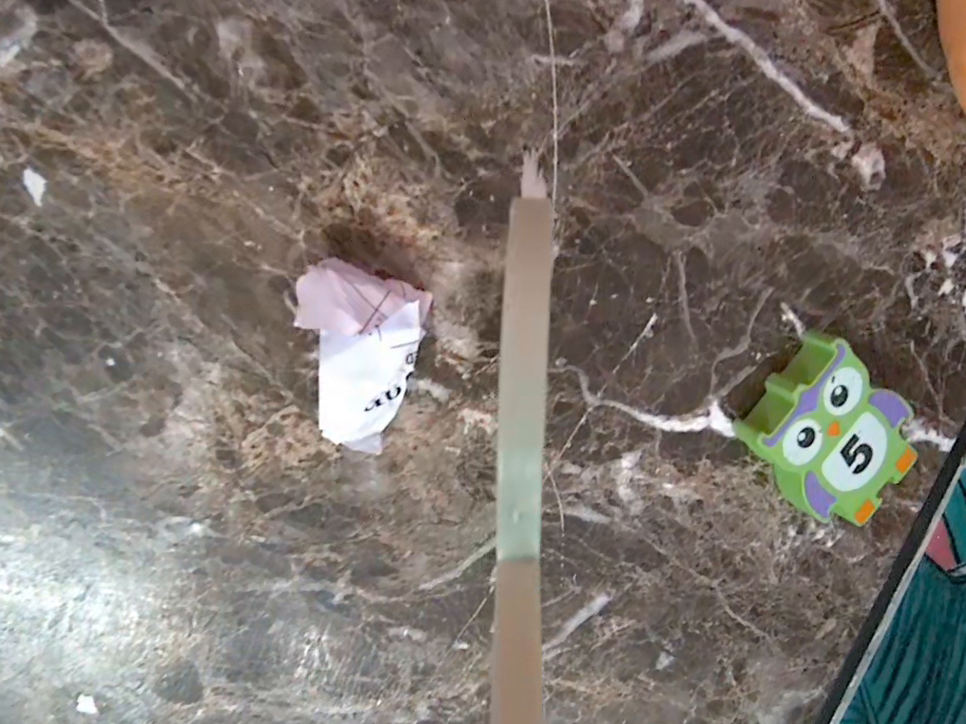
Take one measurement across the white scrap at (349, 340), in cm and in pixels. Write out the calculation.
True size ≈ 4.8 cm
Edges: (321, 430), (371, 273)
Size in pixels = √((371 - 321)² + (430 - 273)²) = 165 px
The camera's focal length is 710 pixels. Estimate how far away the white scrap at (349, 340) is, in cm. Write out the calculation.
Depth = focal length × true size / size in pixels = 710 × 4.8 / 165 = 20.7 cm
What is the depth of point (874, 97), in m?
0.255
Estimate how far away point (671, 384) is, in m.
0.269
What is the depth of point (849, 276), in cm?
27.6
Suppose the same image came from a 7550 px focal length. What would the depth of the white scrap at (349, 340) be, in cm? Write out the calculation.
Depth = focal length × true size / size in pixels = 7550 × 4.8 / 165 = 219.6 cm
